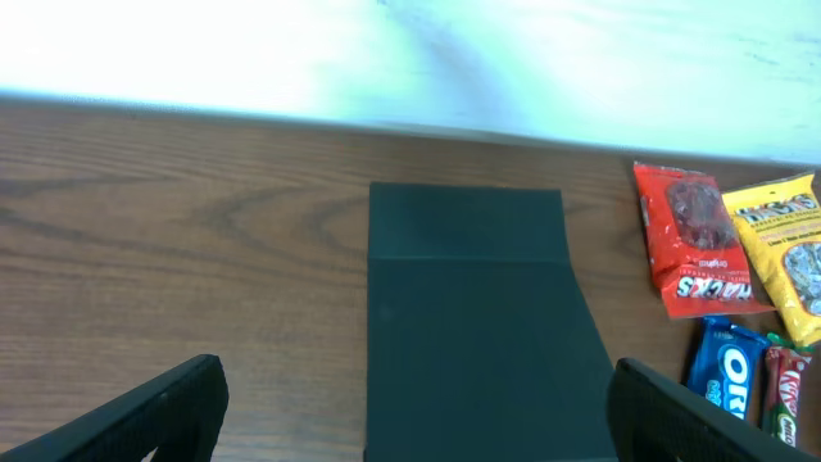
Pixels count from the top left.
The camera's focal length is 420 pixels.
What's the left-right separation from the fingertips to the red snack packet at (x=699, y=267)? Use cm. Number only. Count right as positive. +27.6
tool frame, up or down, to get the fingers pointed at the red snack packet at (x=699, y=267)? down
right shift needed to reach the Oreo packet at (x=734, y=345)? Yes
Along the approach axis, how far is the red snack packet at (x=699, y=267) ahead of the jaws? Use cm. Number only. 27.3
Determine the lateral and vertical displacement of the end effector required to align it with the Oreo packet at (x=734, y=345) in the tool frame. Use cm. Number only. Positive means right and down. [+29.6, +19.0]
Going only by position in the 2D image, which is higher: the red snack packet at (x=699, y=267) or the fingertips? The red snack packet at (x=699, y=267)
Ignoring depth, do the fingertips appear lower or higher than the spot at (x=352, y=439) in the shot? Higher
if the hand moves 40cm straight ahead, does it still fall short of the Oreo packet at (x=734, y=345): No
